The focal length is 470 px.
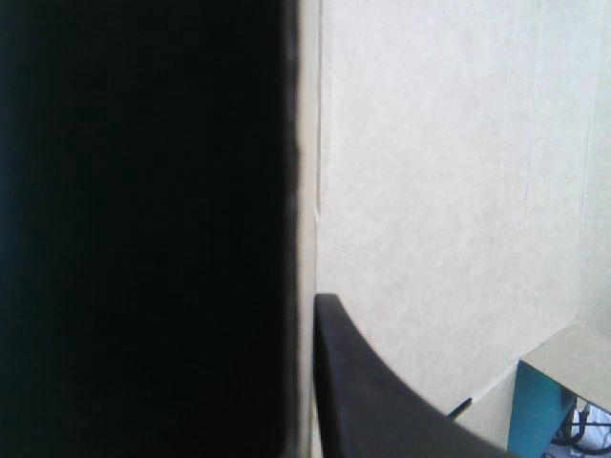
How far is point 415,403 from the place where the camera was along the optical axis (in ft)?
0.234

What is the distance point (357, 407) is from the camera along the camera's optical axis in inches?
2.75

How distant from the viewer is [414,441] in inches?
2.38

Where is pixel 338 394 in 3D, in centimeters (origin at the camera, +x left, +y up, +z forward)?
(-0.6, -3.0, 7.4)

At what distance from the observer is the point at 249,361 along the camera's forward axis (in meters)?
0.085

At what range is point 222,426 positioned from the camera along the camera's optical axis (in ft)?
0.215

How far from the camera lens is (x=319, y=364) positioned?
0.310 ft

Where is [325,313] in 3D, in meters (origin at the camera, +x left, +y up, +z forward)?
(-0.005, -0.024, 0.103)

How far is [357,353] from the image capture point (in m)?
0.087

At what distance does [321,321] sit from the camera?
0.327ft

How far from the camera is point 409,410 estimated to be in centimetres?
6.9

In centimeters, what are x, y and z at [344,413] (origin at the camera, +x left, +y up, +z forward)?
(-0.6, -3.0, 6.8)

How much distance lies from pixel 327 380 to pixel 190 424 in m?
0.024
